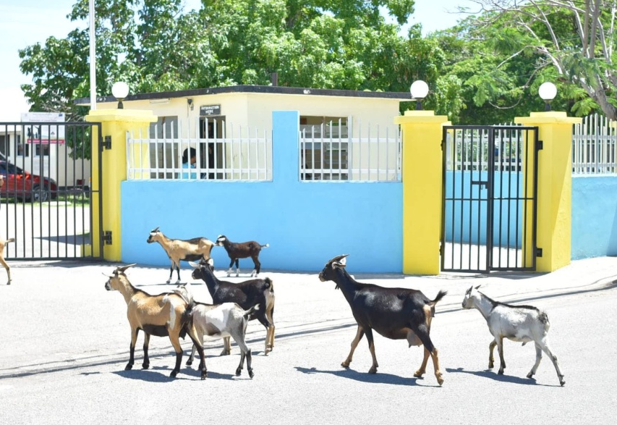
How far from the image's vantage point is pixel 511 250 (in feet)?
55.5

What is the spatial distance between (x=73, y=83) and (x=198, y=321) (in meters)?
27.1

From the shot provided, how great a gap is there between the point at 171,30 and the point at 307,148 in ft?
61.3

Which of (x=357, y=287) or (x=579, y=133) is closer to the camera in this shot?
(x=357, y=287)

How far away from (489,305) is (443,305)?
4.00 metres

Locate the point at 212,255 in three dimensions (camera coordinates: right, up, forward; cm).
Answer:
(-148, -67, 1463)

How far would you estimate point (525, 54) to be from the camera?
3392 cm

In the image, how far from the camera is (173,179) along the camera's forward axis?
49.4 ft

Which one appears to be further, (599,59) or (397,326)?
(599,59)

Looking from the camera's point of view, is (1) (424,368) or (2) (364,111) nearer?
(1) (424,368)

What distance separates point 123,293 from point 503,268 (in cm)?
793

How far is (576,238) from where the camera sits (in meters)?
15.5

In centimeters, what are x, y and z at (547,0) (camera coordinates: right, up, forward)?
(814, 720, 3192)

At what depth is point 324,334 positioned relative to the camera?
33.1 feet

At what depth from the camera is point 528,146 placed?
1489 centimetres

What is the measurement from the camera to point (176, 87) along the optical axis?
31361 millimetres

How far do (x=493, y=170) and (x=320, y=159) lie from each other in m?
2.66

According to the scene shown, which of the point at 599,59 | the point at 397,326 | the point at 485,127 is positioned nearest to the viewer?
the point at 397,326

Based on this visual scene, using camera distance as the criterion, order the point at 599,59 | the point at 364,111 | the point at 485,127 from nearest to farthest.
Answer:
the point at 485,127 < the point at 364,111 < the point at 599,59

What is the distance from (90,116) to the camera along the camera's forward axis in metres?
15.3

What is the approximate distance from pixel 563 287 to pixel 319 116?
947 centimetres

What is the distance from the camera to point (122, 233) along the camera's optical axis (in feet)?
49.5

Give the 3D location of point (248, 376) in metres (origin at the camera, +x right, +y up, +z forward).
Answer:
(-0.50, -1.37, 7.94)
